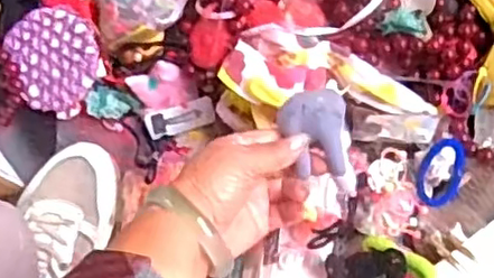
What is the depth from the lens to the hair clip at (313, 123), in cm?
51.0
